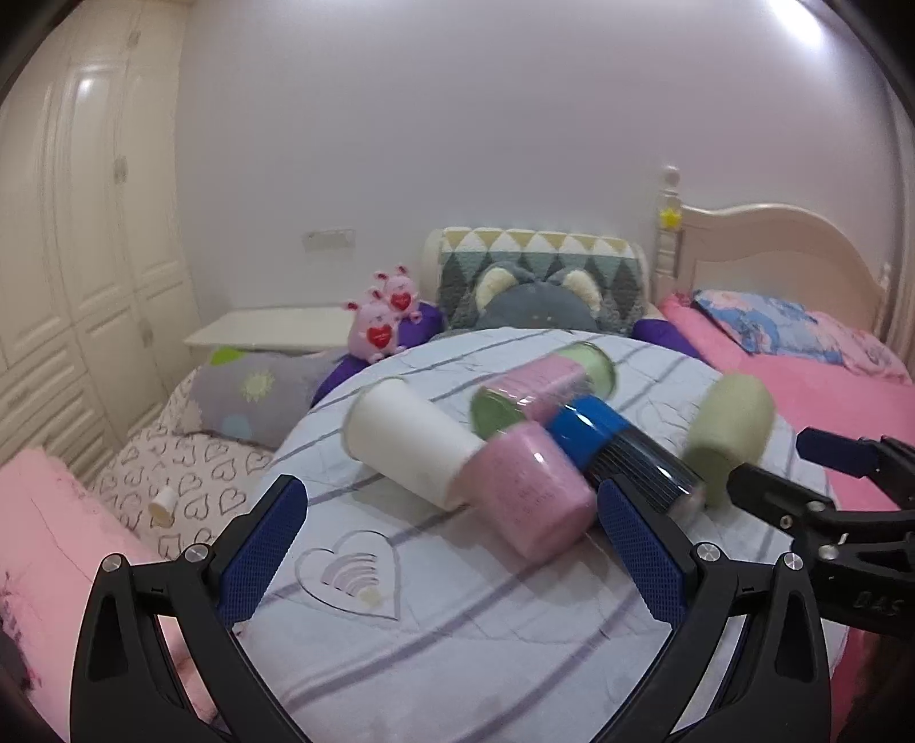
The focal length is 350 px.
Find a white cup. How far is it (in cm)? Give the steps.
Pixel: (409, 443)
Opposite edges: (391, 480), (435, 404)
Size in the image = sqrt((435 - 391)**2 + (480 - 404)**2) = 88 px
Real size ~ 5.8 cm
Distance = focal length * real size / size in the image = 350 * 5.8 / 88 = 23.1 cm
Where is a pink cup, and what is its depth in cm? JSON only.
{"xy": [532, 492], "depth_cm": 17.2}
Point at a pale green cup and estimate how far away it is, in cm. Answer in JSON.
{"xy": [729, 429], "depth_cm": 19.2}
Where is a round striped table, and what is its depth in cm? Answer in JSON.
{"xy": [458, 629], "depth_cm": 15.0}
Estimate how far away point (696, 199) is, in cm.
94.6
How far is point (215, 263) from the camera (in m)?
1.444
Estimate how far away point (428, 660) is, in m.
0.133
